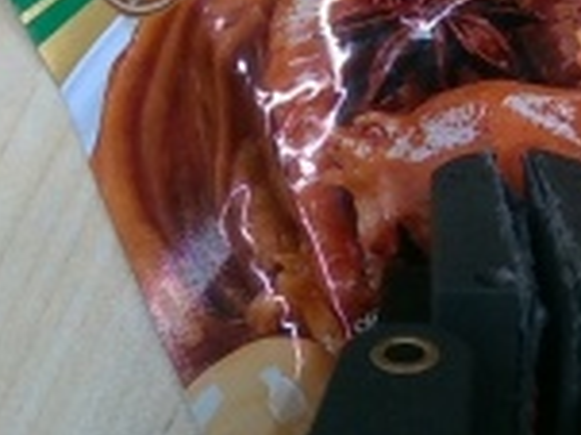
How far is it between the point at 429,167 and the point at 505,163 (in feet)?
0.033

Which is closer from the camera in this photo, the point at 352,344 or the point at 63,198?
the point at 352,344

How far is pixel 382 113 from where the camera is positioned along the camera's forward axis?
11.2 centimetres

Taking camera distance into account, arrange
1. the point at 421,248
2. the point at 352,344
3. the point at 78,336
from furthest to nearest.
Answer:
the point at 78,336, the point at 421,248, the point at 352,344

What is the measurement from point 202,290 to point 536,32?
0.188 ft

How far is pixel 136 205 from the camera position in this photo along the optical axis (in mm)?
123

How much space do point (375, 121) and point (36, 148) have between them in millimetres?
54

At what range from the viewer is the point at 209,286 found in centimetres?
11.4

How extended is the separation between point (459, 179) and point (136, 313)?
0.053 meters

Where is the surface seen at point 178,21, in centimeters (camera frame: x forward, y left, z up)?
(12.8, 1.6, 2.9)

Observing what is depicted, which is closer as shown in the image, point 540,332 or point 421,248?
point 540,332

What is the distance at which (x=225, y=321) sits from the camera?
0.369 feet

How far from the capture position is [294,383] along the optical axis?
4.22 inches

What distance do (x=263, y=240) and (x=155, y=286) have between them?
16 mm

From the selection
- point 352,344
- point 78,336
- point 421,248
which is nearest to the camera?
point 352,344

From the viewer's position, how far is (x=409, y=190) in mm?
108

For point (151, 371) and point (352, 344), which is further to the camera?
point (151, 371)

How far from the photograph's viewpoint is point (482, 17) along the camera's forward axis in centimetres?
11.4

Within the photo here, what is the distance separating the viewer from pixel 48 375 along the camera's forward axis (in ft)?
0.398

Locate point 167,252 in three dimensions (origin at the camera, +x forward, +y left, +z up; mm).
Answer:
(118, 16, -5)

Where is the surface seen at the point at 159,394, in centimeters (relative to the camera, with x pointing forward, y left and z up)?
(11.7, 1.7, -2.3)

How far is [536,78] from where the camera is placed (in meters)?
0.109

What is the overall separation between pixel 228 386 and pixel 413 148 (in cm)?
3.9
